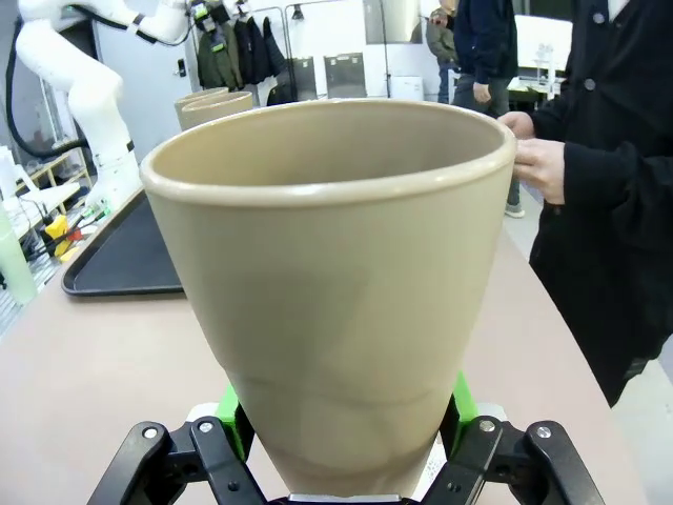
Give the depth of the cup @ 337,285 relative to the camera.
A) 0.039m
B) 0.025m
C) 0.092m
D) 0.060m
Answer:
D)
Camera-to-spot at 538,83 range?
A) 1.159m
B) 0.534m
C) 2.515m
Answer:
C)
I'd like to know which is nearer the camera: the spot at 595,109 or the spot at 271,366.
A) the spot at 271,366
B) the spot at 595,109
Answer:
A)
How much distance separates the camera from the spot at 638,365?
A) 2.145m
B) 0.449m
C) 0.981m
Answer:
B)
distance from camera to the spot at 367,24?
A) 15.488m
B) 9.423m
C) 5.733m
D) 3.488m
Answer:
D)
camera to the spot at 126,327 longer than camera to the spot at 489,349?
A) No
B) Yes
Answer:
B)
